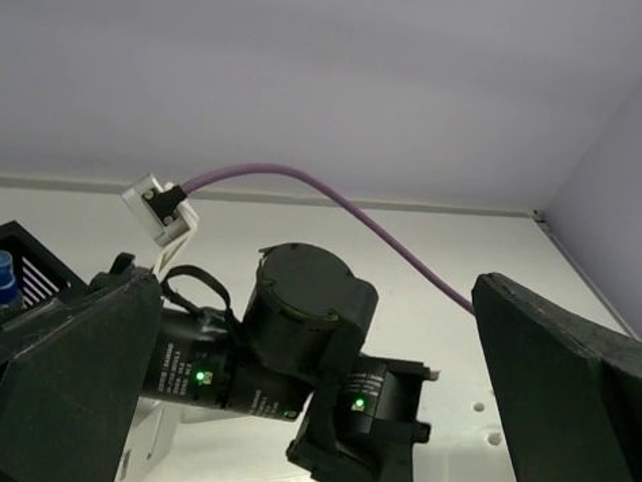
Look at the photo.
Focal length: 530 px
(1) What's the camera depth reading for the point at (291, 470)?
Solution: 0.516 m
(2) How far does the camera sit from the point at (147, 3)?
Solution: 0.611 m
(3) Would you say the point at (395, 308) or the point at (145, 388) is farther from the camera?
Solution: the point at (395, 308)
